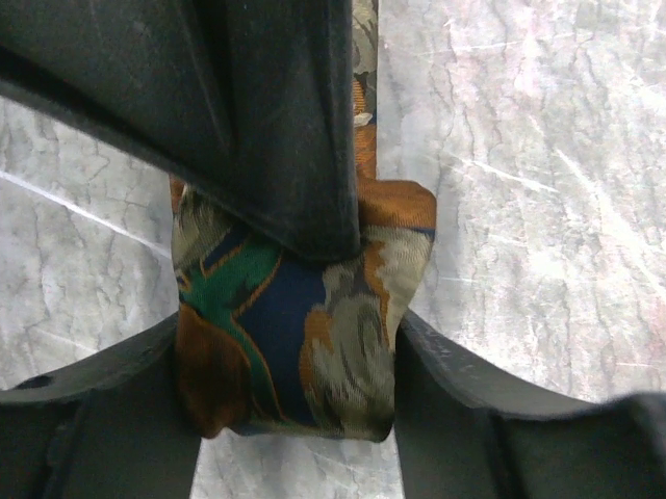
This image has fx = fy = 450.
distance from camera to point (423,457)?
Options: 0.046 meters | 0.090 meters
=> 0.090 meters
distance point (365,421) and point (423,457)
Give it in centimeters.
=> 1.5 centimeters.
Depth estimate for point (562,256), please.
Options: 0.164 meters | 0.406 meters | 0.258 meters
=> 0.164 meters
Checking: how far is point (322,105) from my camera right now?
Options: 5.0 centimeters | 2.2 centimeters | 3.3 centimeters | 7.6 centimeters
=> 7.6 centimeters
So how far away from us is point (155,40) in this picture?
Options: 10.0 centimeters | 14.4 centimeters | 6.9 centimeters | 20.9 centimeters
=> 6.9 centimeters
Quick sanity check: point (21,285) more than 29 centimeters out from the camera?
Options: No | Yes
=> No
